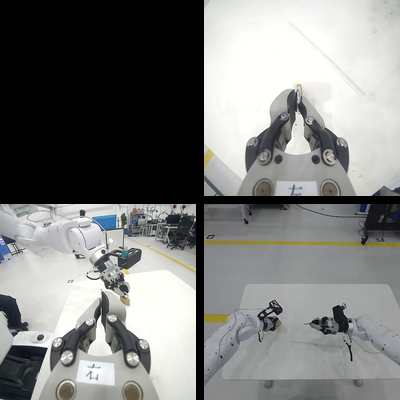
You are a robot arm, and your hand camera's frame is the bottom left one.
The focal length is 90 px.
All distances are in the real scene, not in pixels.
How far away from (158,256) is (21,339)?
3475 millimetres

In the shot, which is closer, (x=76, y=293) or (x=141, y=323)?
(x=141, y=323)

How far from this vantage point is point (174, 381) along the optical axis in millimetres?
175

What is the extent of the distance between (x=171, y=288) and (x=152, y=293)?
10.1cm

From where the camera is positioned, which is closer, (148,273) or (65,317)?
(65,317)

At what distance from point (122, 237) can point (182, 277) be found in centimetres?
140.3

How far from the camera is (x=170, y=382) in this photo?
0.577 ft

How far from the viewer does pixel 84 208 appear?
436.4 centimetres

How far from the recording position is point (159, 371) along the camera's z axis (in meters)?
0.195

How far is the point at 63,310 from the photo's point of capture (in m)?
0.397

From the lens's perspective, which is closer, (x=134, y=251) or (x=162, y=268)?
(x=134, y=251)

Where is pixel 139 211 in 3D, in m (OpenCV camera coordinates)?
(2.220, -4.752, 4.042)

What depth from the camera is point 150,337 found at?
0.256 metres

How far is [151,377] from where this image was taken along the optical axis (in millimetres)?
191

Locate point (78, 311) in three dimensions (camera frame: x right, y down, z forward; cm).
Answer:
(-8.1, 4.0, 37.8)

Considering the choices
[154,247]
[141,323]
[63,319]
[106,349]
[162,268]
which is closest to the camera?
[106,349]

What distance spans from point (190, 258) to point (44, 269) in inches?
171.04

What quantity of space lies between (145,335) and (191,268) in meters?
2.638

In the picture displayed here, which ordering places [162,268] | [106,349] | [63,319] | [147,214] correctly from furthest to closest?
1. [147,214]
2. [162,268]
3. [63,319]
4. [106,349]

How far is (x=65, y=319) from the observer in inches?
14.03

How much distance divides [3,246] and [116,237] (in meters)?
5.657

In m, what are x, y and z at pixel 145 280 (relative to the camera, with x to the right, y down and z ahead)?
(0.260, -0.120, 0.469)

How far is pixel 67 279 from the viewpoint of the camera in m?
1.984
